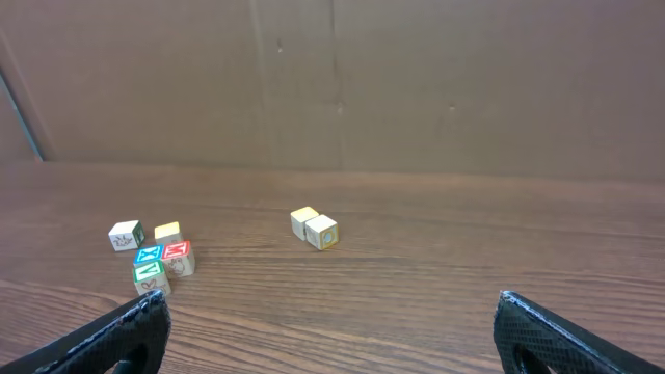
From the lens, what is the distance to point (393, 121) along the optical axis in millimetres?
597

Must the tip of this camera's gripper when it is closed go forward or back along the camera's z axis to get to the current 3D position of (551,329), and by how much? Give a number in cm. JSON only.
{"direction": "back", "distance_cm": 2.3}

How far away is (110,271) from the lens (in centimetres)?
42.1

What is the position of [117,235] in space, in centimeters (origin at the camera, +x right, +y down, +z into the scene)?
(-28.3, 6.7, 44.7)

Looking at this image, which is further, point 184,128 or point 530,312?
point 184,128

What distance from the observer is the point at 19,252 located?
0.48 meters

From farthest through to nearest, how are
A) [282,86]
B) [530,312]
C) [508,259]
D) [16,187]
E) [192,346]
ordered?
[16,187], [282,86], [508,259], [192,346], [530,312]

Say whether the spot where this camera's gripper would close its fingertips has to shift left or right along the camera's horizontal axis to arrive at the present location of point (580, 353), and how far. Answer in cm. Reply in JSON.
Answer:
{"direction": "right", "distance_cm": 4.8}

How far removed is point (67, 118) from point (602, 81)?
1100 mm

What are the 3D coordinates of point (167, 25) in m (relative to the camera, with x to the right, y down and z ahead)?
(-0.309, -0.306, 0.639)

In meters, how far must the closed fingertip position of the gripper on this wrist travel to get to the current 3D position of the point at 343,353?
0.23

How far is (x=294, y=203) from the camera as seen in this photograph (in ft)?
1.80

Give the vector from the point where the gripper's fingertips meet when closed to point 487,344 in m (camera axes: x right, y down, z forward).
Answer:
(0.136, 0.102, 0.193)

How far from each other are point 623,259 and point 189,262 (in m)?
0.49

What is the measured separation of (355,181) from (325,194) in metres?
0.07

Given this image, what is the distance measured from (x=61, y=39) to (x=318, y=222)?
734mm

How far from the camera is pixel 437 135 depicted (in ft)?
1.93

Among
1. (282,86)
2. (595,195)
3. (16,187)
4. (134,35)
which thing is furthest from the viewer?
(16,187)

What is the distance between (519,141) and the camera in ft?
1.83

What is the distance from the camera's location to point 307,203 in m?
0.55

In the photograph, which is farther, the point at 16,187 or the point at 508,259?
the point at 16,187

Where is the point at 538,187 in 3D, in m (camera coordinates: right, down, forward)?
(0.332, 0.003, 0.531)

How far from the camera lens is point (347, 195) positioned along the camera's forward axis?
558 mm

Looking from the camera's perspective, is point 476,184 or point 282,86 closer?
point 476,184

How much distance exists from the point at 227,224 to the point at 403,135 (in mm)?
337

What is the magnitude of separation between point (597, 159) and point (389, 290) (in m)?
0.44

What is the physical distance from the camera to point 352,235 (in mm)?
453
